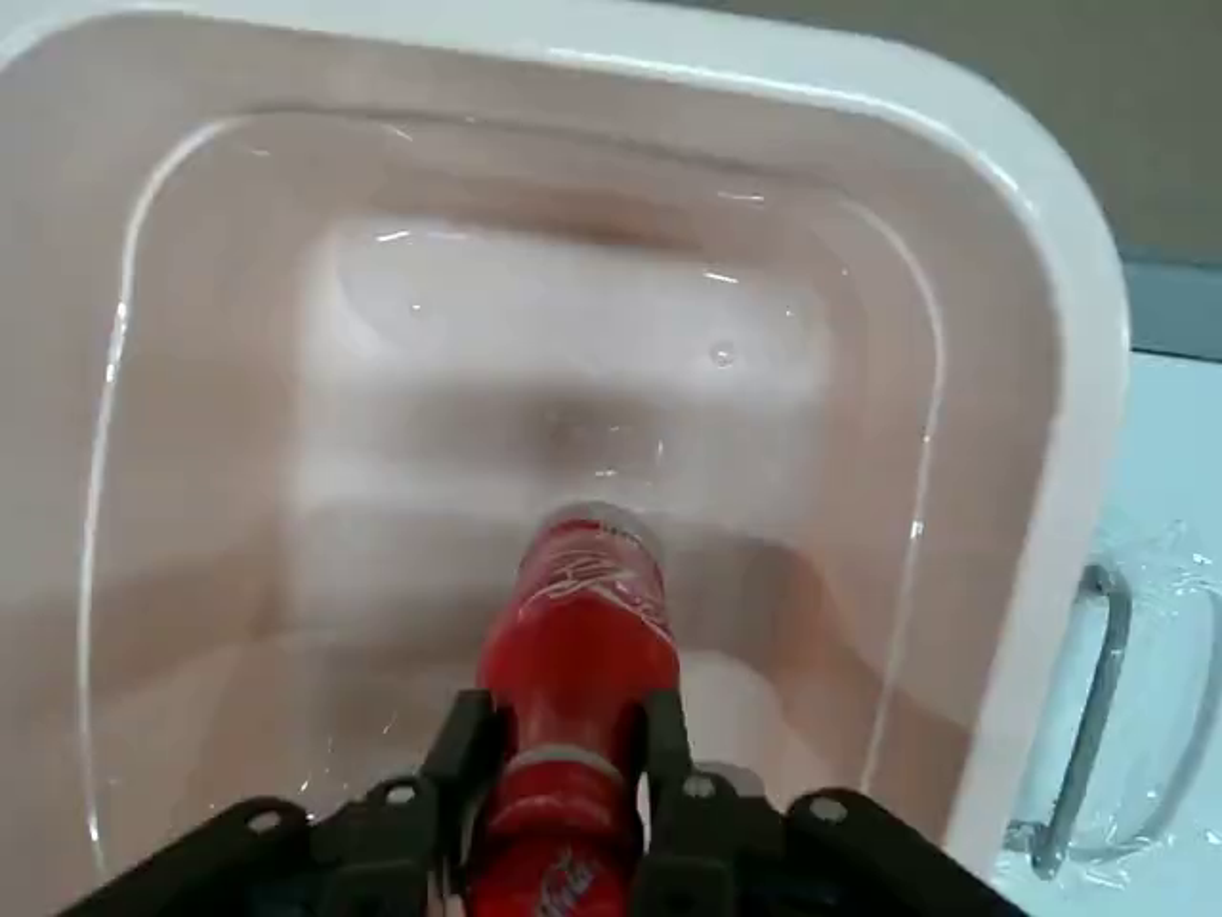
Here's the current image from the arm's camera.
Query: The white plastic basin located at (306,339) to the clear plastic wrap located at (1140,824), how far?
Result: 0.373 metres.
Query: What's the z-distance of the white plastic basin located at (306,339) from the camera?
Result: 0.268 metres.
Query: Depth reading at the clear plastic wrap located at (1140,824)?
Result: 0.292 metres.
